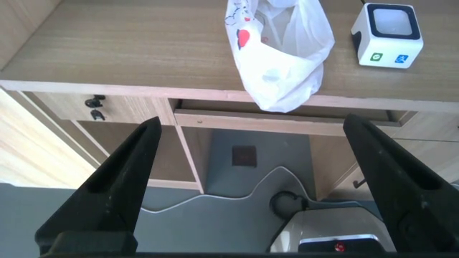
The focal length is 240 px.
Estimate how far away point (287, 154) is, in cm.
112.2
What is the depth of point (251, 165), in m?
1.100
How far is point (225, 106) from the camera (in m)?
0.529
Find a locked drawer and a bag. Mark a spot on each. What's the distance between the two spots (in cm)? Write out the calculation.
Locked drawer: pixel (75, 107), depth ≈ 51.9 cm
Bag: pixel (280, 32), depth ≈ 50.9 cm
Difference in the image plane ≈ 47.9 cm
Depth difference = 51.9 − 50.9 = 1.0 cm
Distance = √(difference in the image plane² + depth difference²) = √(47.9² + 1.0²) = 47.9 cm
